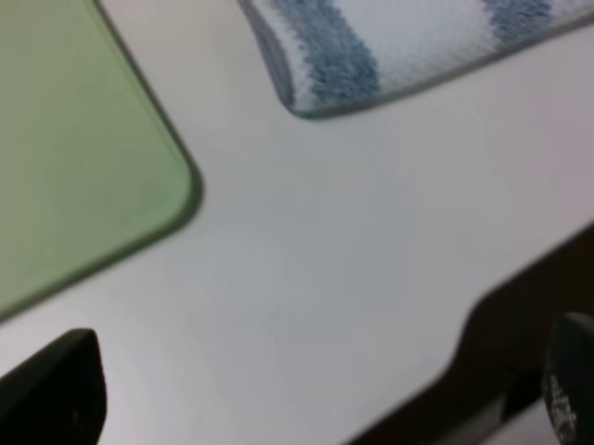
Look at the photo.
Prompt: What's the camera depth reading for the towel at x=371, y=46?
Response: 0.389 meters

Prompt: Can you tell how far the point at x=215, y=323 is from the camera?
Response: 0.340 meters

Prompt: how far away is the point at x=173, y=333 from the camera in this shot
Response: 0.338 meters

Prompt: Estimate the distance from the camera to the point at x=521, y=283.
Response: 0.348 meters

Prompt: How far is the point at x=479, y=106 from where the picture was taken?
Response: 0.395 meters

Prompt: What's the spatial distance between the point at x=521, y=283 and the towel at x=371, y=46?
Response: 0.184 meters

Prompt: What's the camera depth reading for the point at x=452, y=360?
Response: 0.331 meters

